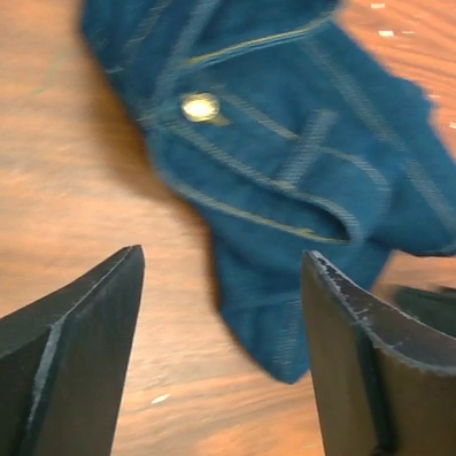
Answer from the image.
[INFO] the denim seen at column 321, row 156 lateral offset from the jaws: right 5.7 centimetres
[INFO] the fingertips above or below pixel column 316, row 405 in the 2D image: above
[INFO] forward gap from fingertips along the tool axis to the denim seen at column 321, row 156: 11.9 centimetres
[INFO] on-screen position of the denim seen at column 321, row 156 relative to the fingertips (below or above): above
